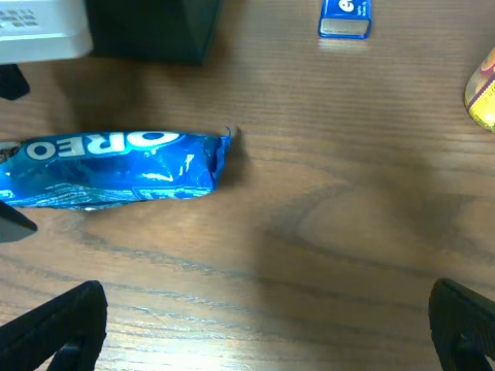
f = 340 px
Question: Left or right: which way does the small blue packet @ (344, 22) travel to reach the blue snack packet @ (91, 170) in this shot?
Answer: left

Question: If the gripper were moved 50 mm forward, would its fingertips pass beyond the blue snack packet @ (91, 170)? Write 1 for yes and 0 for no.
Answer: 0

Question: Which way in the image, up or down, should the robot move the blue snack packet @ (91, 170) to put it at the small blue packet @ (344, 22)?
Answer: up

